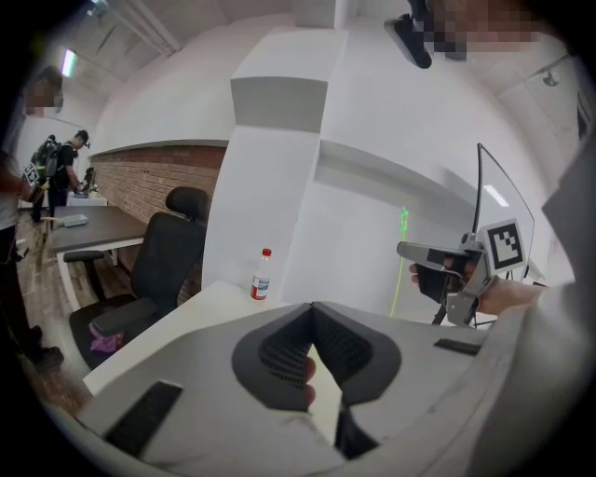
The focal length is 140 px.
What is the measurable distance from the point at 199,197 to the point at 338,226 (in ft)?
2.61

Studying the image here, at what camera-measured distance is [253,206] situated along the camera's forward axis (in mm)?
515

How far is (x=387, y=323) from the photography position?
0.07m

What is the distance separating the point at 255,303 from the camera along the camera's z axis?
490mm

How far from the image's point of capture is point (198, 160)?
2.302 ft

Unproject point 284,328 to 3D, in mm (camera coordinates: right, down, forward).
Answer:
(-10, 52, 72)

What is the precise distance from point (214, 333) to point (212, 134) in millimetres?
877

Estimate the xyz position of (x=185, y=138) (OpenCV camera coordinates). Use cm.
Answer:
(-65.6, -56.5, 55.8)

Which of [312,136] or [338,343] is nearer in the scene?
[338,343]

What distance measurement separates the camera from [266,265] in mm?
503

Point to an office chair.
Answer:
(163, 257)

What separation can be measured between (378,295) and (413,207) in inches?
19.85

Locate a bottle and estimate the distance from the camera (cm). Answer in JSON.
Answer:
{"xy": [263, 275], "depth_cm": 49.9}

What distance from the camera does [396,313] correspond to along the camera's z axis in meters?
0.68

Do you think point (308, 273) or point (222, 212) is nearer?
point (222, 212)

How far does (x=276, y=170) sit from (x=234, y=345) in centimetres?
54.0

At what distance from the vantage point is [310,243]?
646 mm

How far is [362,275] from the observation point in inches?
25.92

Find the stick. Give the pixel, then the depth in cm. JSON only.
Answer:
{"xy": [399, 271], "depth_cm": 64.9}

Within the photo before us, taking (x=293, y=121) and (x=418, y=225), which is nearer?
(x=293, y=121)
